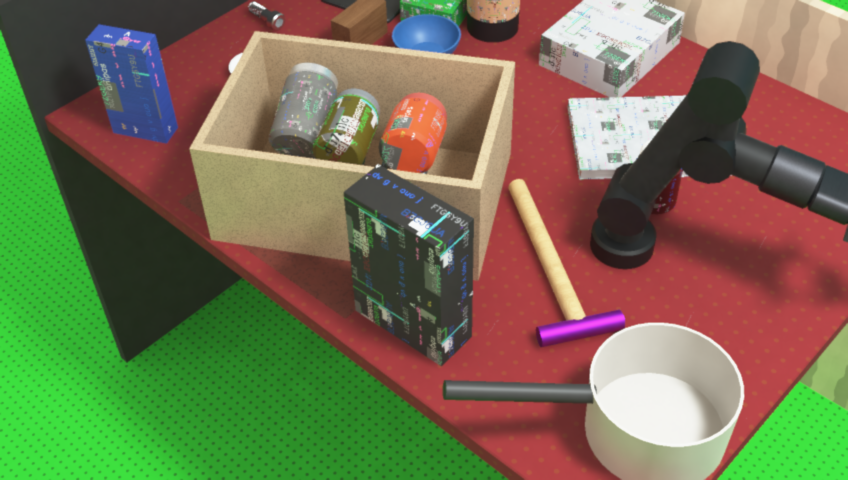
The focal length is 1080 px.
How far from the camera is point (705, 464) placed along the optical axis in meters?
1.202

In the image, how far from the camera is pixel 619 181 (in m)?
1.400

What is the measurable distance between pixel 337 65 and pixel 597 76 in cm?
42.1

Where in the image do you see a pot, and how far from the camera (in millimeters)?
[646,400], 1305 millimeters

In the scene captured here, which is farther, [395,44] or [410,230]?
[395,44]

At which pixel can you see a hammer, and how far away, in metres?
(559, 282), 1.411 metres

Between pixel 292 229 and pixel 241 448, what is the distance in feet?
2.312

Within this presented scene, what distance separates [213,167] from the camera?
55.29 inches

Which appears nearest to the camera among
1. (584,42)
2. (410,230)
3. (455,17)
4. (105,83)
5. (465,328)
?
(410,230)

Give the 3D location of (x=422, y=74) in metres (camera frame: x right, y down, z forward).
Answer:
(-0.002, -0.235, 1.535)

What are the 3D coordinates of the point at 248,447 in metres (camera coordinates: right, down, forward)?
(-0.327, 0.387, 2.014)

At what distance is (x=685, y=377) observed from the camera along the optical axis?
131.7cm

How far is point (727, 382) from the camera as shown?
1.249 m

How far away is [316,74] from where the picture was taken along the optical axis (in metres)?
1.493

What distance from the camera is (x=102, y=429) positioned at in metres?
2.049

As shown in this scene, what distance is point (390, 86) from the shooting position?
1.564m

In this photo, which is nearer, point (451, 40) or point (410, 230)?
point (410, 230)

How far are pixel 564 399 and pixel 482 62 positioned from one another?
1.718 feet

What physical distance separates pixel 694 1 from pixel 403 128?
2.014 feet
